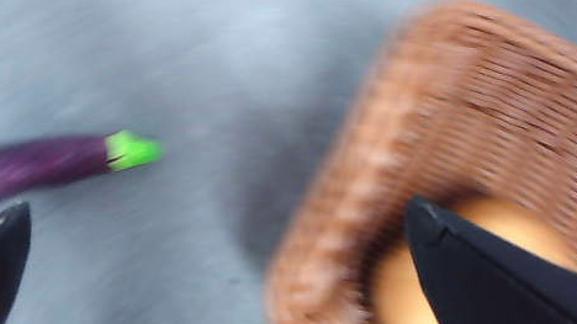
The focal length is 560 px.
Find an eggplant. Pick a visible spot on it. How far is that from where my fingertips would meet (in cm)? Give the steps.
Where the fingertips would meet: at (219, 217), depth ≈ 13.3 cm
Eggplant: at (15, 175), depth ≈ 36.5 cm
Forward = object depth - fingertip depth = 36.5 - 13.3 = 23.2 cm
Right of the fingertips ≈ -13.3 cm
Down from the fingertips ≈ 1.9 cm
Straight-line distance = √(forward² + right² + down²) = √(23.2² + (-13.3)² + 1.9²) = 26.8 cm
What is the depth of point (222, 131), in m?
0.408
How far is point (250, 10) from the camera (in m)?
0.449
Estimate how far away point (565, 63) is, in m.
0.345
